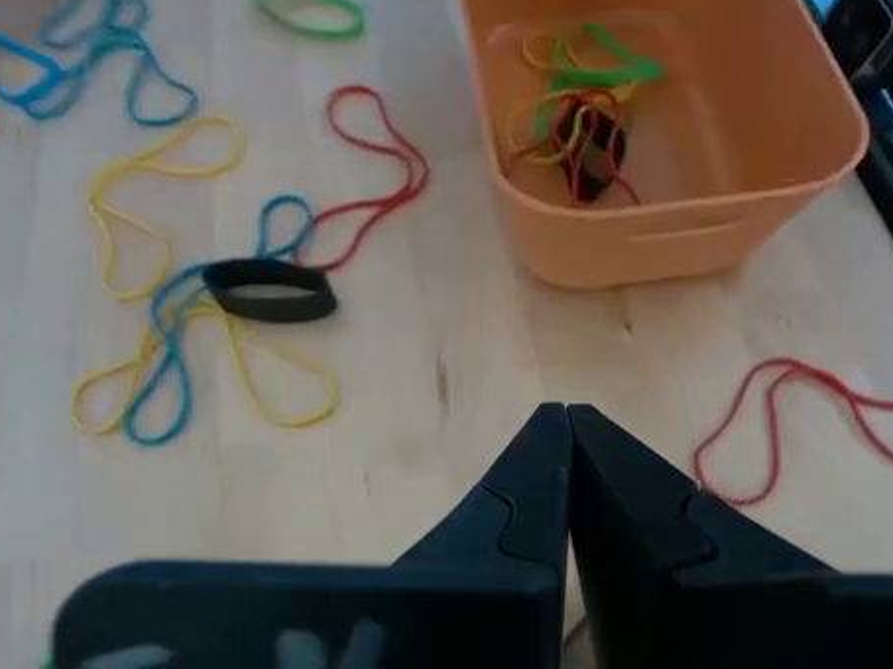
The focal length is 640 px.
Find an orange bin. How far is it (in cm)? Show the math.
Location: (748, 134)
Opposite edges: (488, 134), (836, 69)
Span in pixels = sqrt((836 - 488)^2 + (134 - 69)^2) = 354 px
True span: about 16.3 cm
Distance = focal length * true span / span in pixels = 640 * 16.3 / 354 = 29.5 cm
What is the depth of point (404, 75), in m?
0.362
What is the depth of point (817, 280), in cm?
30.3
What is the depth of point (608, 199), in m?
0.318
